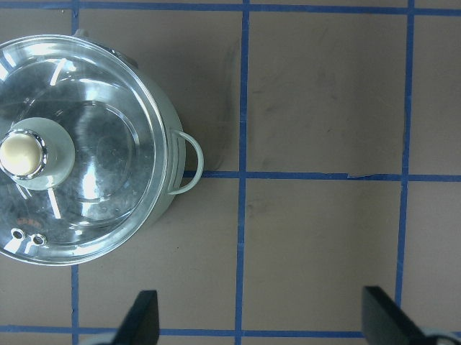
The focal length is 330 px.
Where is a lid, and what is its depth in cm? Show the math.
Pixel: (83, 143)
Opposite edges: (83, 39), (83, 261)
Span in pixels = 261 − 39 = 222 px
Actual span ≈ 23.4 cm
Distance = focal length × actual span / span in pixels = 330 × 23.4 / 222 = 34.8 cm
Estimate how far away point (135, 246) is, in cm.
48.8
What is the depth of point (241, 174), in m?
0.48
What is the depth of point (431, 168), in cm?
48.4
